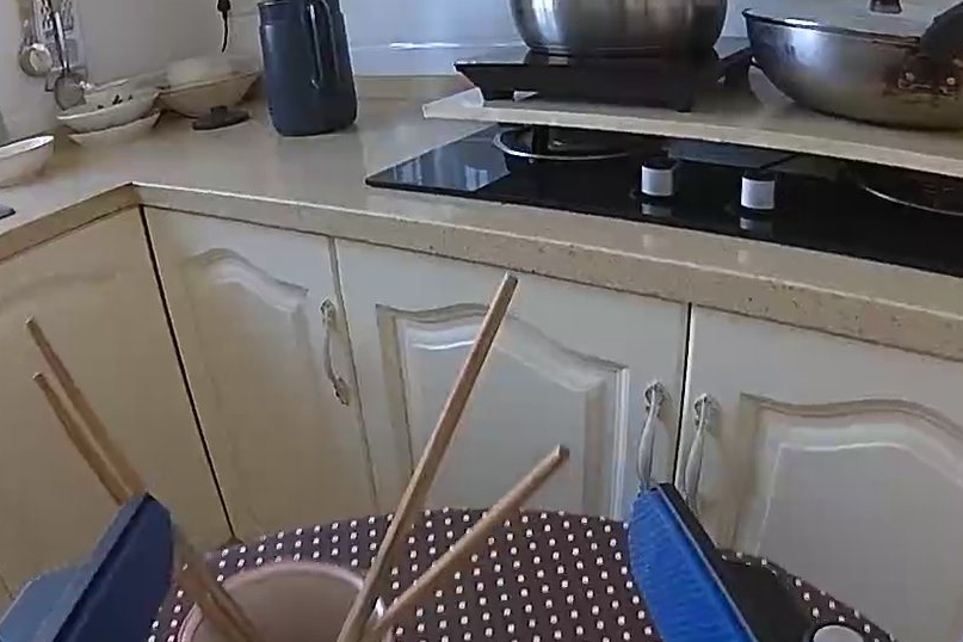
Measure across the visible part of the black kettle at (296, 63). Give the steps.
Actual size ≈ 13.8 cm
Endpoints: (263, 67), (348, 57)
Apparent size = √((348 − 263)² + (67 − 57)²) = 86 px
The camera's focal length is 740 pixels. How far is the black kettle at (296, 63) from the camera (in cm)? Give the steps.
Depth = focal length × actual size / apparent size = 740 × 13.8 / 86 = 118.7 cm
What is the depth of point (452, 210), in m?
0.732
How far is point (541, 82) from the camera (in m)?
0.760
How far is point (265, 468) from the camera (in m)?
1.152
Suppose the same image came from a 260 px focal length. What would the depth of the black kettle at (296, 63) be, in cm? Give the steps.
Depth = focal length × actual size / apparent size = 260 × 13.8 / 86 = 41.7 cm
